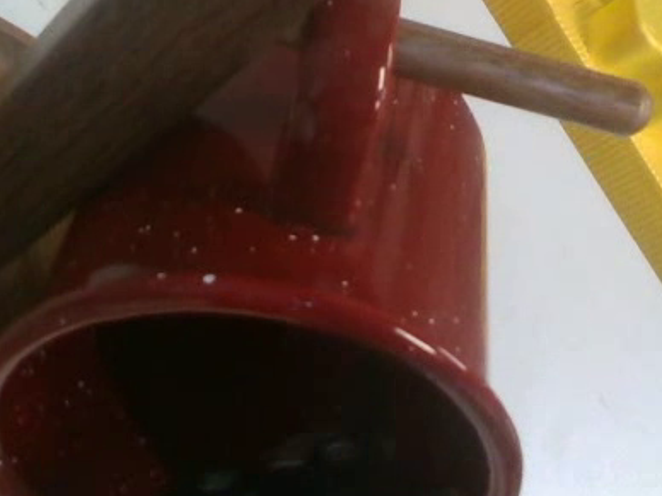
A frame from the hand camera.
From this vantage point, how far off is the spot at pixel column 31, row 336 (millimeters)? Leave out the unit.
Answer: 164
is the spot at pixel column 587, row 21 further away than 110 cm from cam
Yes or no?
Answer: No.
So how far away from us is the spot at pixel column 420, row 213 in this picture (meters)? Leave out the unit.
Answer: 0.179
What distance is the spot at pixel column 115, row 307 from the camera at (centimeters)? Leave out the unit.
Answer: 15.6
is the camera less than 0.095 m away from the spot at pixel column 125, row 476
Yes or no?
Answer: No.
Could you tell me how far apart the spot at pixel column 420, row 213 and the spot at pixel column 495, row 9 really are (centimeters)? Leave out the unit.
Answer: 60.1
